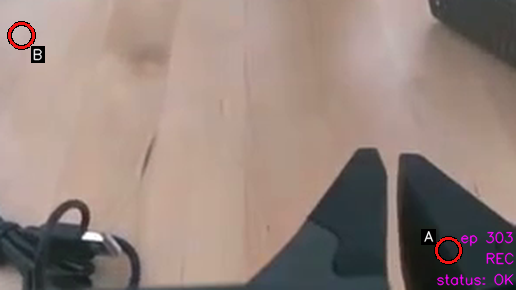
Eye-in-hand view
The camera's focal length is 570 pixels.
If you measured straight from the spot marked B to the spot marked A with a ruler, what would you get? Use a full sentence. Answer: From the spot marked B to the spot marked A it is 0.396 metres.
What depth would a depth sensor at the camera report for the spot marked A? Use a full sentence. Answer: In camera coordinates, the spot marked A has a depth of 0.072 metres.
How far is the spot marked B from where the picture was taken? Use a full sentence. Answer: The distance from the camera to the spot marked B is 0.412 metres.
